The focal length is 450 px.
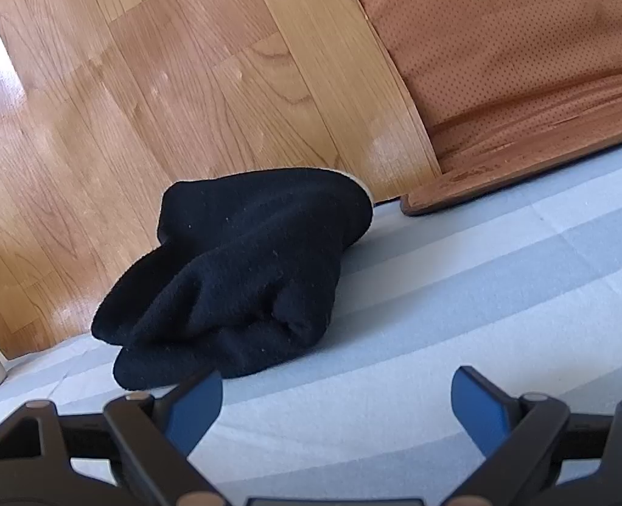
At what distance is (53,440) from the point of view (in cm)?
6.9

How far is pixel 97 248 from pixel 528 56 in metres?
0.543

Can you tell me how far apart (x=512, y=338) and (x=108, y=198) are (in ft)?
1.608

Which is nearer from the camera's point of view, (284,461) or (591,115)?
(284,461)

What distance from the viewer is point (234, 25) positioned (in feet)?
1.404

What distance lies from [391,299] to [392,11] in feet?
0.998

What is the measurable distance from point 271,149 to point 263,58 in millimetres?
97

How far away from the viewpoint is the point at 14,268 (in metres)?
0.571

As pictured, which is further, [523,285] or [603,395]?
[523,285]

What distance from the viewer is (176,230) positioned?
1.075ft

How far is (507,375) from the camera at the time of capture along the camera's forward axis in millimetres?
143

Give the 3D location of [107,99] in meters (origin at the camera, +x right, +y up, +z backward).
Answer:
(-0.241, 0.181, -0.471)

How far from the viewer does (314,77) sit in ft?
1.406

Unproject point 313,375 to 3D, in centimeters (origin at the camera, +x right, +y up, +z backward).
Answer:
(0.1, -5.6, -20.1)

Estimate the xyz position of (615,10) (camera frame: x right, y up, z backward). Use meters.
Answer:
(0.310, 0.257, -0.338)

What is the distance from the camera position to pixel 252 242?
0.240 metres

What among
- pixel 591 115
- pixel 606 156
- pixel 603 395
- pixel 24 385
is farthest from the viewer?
pixel 24 385

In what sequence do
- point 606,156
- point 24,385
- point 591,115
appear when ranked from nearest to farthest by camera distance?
1. point 606,156
2. point 591,115
3. point 24,385

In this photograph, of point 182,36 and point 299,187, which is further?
point 182,36

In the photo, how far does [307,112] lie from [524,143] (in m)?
0.214

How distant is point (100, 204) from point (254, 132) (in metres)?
0.219

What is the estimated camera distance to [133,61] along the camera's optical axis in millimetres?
454

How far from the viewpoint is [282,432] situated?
0.560ft
